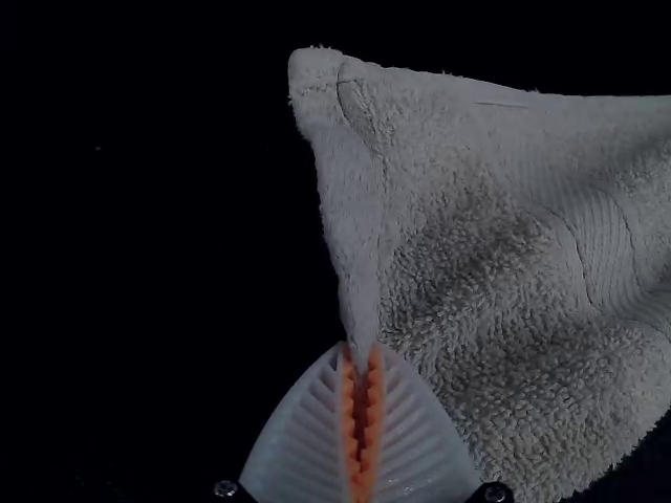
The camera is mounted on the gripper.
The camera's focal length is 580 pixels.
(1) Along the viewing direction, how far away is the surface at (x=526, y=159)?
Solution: I'd estimate 17 cm.
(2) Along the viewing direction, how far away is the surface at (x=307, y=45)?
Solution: I'd estimate 22 cm.
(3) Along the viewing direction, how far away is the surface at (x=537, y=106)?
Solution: I'd estimate 18 cm.
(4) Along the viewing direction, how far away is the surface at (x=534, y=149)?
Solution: I'd estimate 18 cm.
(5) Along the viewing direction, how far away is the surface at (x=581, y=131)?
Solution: I'd estimate 18 cm.
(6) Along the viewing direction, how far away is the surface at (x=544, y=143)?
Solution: I'd estimate 18 cm.
